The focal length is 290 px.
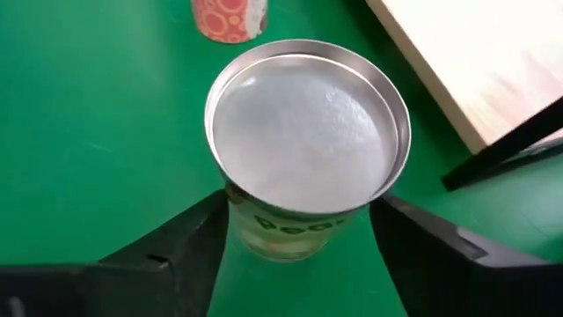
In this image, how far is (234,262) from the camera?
0.552ft

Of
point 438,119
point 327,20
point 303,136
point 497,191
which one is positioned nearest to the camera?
point 303,136

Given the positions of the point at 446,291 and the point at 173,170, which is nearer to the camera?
the point at 446,291

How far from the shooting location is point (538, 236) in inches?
7.39

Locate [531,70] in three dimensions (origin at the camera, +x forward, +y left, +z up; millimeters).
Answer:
(199, -175, 60)

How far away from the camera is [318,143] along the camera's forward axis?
0.306 feet

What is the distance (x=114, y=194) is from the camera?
0.182 meters

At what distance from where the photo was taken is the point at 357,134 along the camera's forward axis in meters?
0.096

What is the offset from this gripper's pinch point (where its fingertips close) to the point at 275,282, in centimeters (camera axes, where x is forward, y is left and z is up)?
(5.6, 1.4, -5.4)

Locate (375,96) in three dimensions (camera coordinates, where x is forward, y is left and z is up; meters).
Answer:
(0.101, -0.033, 0.021)

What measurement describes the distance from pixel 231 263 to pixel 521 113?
20.2 centimetres

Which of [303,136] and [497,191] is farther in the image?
[497,191]

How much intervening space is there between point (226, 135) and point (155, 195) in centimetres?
11.8

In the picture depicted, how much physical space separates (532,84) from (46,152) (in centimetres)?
33.2

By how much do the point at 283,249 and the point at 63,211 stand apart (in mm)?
145

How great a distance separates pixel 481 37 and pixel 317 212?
8.56 inches

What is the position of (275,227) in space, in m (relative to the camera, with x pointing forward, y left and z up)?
(0.096, 0.002, -0.024)

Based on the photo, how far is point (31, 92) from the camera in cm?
21.1

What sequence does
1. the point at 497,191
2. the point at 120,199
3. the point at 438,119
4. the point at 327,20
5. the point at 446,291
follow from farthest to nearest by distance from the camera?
the point at 327,20 → the point at 438,119 → the point at 497,191 → the point at 120,199 → the point at 446,291

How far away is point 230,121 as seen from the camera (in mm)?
91

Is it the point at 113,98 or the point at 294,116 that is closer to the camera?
the point at 294,116

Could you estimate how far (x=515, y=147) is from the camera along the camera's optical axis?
147mm

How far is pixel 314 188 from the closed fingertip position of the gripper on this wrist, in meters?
0.025

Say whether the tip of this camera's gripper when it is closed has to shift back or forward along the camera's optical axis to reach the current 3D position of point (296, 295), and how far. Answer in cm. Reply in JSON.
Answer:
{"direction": "forward", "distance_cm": 5.4}

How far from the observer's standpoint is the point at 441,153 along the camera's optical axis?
0.704ft

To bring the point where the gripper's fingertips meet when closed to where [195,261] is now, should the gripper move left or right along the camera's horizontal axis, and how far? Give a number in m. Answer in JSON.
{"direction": "left", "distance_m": 0.032}

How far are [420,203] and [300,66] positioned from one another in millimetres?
144
